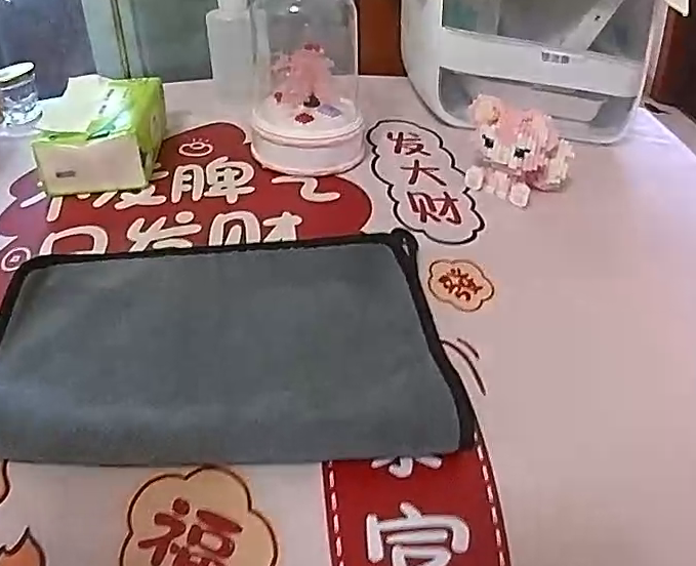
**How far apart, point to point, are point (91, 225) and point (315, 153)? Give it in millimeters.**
202mm.

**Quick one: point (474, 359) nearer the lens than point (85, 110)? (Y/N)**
Y.

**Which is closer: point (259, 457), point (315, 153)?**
Point (259, 457).

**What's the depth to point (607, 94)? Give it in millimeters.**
627mm.

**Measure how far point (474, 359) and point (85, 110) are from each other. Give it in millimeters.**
404mm.

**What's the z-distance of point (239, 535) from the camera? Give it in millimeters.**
293mm.

